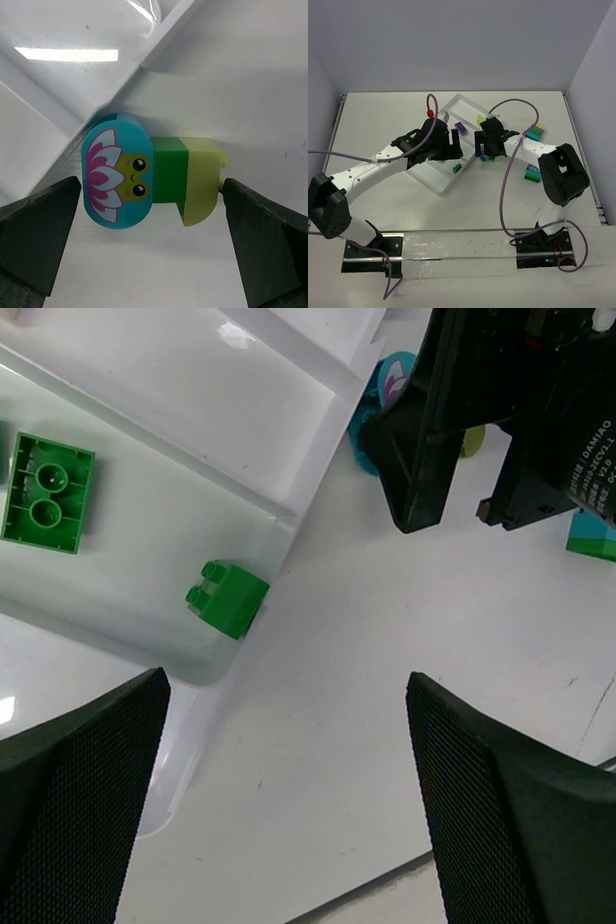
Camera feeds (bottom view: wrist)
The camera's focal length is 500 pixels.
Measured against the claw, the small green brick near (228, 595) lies left.
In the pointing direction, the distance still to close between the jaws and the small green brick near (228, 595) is 0.084 m.
